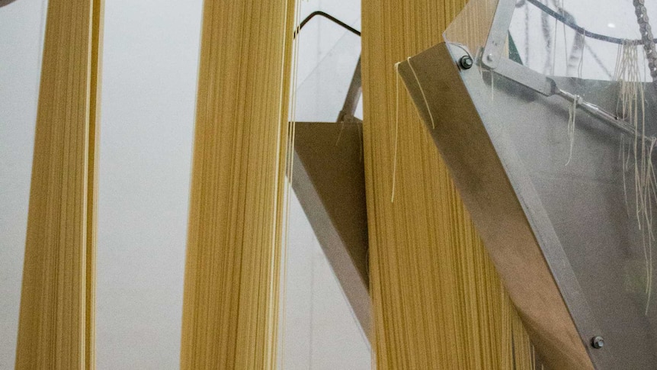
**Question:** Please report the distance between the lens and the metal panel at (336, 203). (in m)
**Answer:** I'd say 1.686 meters.

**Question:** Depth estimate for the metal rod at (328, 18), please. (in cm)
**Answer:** Somewhere near 192.7 centimeters.

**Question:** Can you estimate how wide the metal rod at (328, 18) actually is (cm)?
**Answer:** My estimate is 1.0 centimeters.

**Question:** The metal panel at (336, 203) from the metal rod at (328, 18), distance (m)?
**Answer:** I'd say 0.459 meters.

